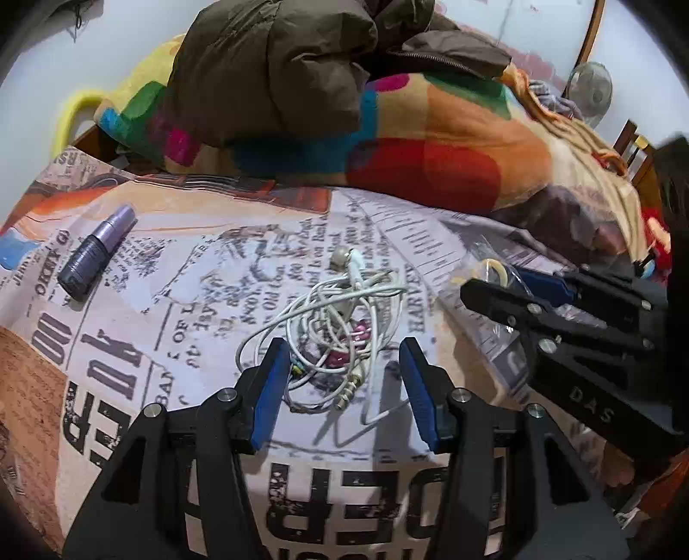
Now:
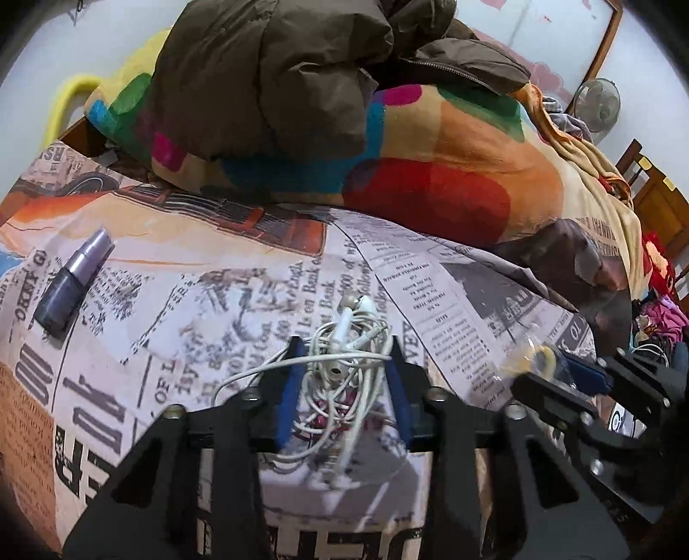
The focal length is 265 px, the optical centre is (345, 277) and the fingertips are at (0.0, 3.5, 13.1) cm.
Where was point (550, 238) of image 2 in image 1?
[544, 204]
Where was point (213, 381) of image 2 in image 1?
[231, 317]
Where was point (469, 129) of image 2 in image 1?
[456, 108]
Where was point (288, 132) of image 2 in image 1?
[293, 112]
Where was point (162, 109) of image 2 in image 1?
[180, 103]
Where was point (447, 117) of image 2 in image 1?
[434, 99]
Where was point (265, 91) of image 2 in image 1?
[272, 80]
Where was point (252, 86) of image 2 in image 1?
[262, 76]
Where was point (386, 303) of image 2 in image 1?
[389, 249]
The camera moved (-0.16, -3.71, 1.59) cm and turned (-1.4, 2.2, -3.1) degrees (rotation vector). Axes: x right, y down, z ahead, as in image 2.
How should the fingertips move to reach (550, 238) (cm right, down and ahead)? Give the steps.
In image 1: (544, 204)
Lens distortion: too large to triangulate
Depth by eye ≈ 22.9 cm
Right of the camera ≈ 23.1 cm
Down from the camera ≈ -4.4 cm
Offset = (right, down, depth) − fingertips = (23.1, -4.4, 22.9) − (0.0, 3.5, 13.1) = (23.1, -7.9, 9.8) cm
Between the fingers? no
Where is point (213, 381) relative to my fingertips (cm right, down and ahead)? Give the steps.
In image 1: (231, 317)
Lens distortion: too large to triangulate
Depth by eye ≈ 11.3 cm
Right of the camera ≈ -6.6 cm
Down from the camera ≈ 5.2 cm
Offset = (right, down, depth) − fingertips = (-6.6, 5.2, 11.3) − (0.0, 3.5, 13.1) = (-6.6, 1.7, -1.8) cm
Between the fingers? no
